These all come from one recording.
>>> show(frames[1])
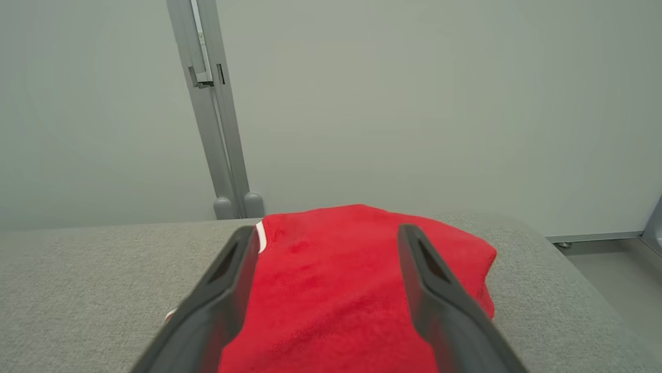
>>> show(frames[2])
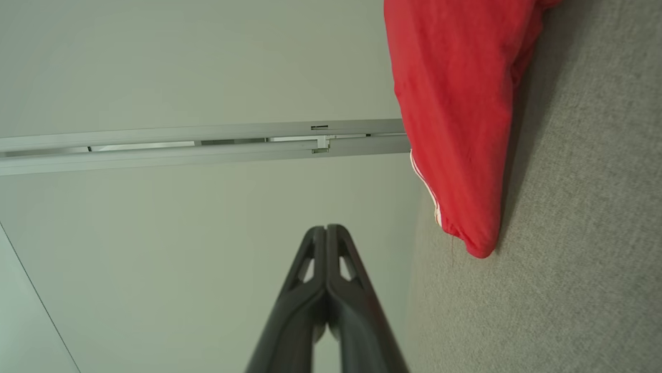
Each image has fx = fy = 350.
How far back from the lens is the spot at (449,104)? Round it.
20cm

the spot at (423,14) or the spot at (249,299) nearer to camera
the spot at (423,14)

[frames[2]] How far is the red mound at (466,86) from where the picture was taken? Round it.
19cm

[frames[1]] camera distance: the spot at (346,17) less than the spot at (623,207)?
yes

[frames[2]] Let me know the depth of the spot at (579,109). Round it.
17cm

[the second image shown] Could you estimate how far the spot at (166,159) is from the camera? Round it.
65cm

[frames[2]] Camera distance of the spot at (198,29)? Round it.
58cm

